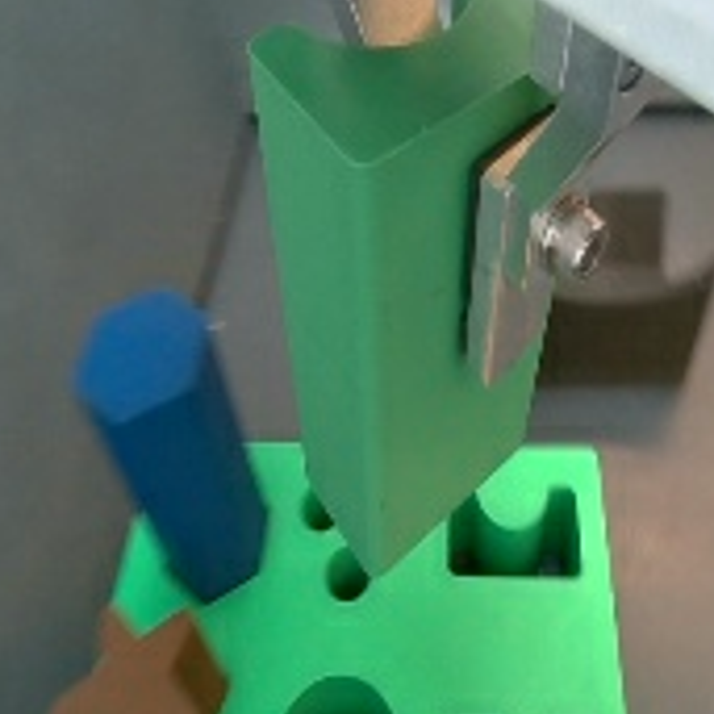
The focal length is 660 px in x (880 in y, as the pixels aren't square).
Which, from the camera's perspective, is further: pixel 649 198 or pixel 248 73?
pixel 248 73

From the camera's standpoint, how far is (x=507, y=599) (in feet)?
0.931

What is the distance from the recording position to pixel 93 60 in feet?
1.576

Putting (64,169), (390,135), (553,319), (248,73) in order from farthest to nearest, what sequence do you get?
(248,73), (64,169), (553,319), (390,135)

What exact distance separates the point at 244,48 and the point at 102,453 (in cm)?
31.6

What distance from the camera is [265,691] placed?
0.277 metres

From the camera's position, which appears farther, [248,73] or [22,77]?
[248,73]

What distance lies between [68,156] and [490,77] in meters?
0.385

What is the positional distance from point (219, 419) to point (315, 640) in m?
0.087

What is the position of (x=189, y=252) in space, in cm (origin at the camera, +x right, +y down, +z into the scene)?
(-11.8, -5.5, 48.4)

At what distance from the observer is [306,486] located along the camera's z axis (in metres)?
0.329

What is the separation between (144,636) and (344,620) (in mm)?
88

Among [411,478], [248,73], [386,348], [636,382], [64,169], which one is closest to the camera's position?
[386,348]

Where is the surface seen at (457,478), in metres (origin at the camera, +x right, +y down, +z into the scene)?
(0.027, 0.025, 0.176)

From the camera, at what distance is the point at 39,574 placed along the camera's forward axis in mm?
337

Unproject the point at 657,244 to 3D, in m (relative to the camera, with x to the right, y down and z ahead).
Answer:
(0.207, -0.058, 0.438)

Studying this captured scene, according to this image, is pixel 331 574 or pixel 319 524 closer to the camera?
pixel 331 574

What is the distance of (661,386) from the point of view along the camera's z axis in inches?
15.58

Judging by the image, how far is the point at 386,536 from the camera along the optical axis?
0.544ft

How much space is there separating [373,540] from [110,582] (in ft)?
0.811

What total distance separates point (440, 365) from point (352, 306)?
2.9 centimetres

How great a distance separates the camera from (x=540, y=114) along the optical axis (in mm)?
125

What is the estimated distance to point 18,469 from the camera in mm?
348
